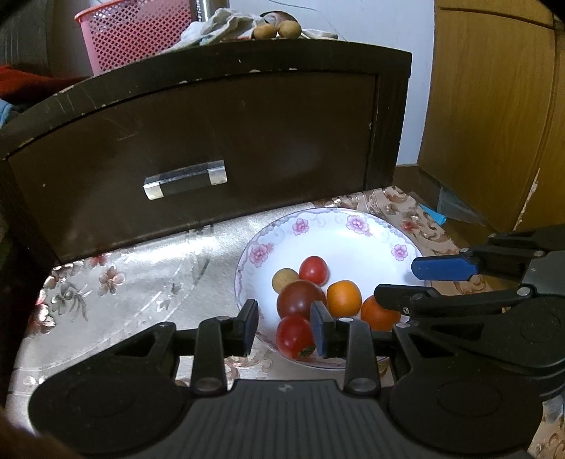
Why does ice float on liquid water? Ice floats because it is less dense than liquid water.
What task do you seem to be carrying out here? I seem to be picking up or placing round produce on a plate.
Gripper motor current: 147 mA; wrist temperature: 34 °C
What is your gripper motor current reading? My gripper motor current is 147 mA.
What is the distance between the camera and the spot at column 262, row 207? Roughly is fine. 0.32 m
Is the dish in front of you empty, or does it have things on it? It has several round pieces of produce on it.
How far away from the viewer does the small red tomato at column 314, row 270 sit? Roughly is fine. 0.24 m
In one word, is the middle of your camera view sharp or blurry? Sharp
